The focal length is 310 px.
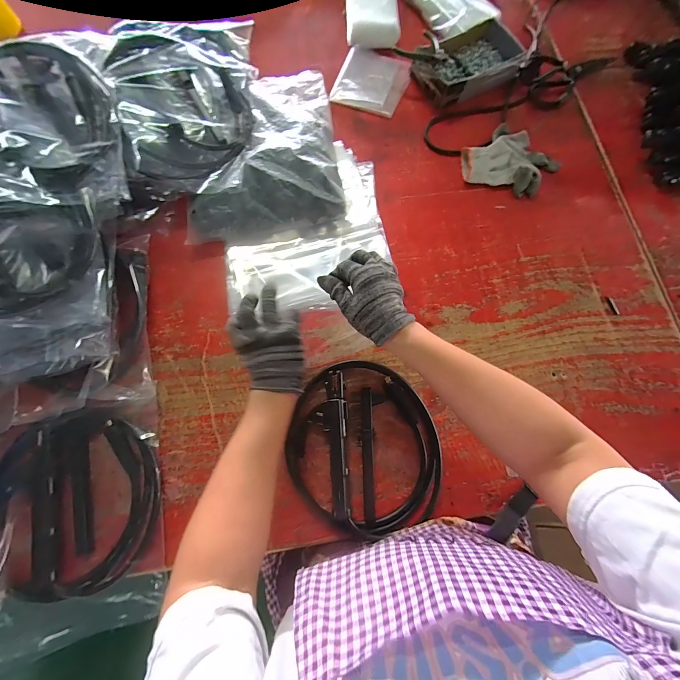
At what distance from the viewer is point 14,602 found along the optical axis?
0.375m

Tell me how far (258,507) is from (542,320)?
0.515 meters

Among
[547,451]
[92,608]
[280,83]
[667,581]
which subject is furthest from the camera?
[280,83]

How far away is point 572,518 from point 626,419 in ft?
1.085

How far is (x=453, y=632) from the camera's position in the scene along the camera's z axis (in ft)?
0.735

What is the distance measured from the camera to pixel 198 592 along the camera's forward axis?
0.258m

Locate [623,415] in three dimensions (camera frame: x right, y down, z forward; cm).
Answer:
(44.0, 11.6, 48.4)

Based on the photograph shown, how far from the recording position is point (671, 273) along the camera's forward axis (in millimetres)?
537

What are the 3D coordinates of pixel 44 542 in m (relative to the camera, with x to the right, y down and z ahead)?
(-0.386, 0.265, 0.405)

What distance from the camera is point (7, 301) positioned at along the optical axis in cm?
42.5

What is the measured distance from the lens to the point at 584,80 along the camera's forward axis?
2.186ft

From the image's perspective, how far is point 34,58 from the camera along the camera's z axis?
18.58 inches

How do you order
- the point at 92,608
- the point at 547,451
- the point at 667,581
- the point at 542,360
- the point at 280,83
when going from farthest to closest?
the point at 280,83 > the point at 542,360 > the point at 92,608 > the point at 547,451 > the point at 667,581

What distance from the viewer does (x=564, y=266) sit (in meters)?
0.549

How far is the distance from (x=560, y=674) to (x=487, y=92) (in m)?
0.857

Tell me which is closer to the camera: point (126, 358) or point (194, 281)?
point (126, 358)

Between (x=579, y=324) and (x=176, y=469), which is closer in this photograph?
(x=176, y=469)

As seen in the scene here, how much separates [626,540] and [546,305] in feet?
1.293

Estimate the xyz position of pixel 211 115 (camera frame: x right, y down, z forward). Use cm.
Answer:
(-22.7, -39.6, 54.7)

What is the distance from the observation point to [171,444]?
46.1 cm

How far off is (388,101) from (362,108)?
2.23 inches

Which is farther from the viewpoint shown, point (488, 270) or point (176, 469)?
point (488, 270)

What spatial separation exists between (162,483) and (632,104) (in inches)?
43.72
